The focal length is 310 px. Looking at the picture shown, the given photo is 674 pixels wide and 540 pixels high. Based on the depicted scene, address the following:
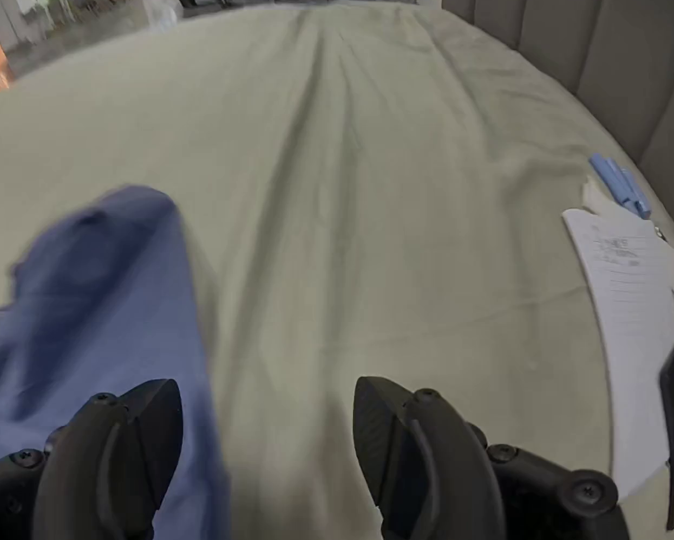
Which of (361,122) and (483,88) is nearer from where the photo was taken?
(361,122)

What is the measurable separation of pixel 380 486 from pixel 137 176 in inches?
10.32

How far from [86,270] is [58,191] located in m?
0.114

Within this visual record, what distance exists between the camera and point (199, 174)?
0.207 meters

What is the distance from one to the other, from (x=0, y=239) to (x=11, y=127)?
32.4 centimetres

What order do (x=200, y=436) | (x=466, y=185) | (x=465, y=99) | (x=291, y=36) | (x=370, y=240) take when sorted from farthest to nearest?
(x=291, y=36) > (x=465, y=99) > (x=466, y=185) > (x=370, y=240) > (x=200, y=436)

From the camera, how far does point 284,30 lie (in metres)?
0.412

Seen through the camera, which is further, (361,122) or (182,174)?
(361,122)

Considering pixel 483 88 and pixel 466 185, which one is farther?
pixel 483 88

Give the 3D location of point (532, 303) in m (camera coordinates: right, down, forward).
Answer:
(0.125, 0.022, 0.173)

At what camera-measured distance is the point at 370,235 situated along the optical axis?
0.188 m

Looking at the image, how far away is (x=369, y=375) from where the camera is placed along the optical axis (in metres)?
0.145

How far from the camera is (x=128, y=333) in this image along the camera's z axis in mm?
169

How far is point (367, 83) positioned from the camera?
0.972 ft

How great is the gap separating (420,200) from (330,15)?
20.53 inches

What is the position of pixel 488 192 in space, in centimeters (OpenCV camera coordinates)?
(11.8, -5.6, 21.7)

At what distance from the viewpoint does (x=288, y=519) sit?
4.19 inches

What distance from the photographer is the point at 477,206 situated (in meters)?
0.208

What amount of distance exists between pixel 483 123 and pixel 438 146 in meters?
0.079

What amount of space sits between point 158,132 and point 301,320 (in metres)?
0.231

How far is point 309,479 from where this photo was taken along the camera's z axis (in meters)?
0.117

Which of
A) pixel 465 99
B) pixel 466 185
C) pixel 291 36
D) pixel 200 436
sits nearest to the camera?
pixel 200 436

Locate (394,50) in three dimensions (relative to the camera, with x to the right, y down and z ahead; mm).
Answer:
(99, -304, 364)
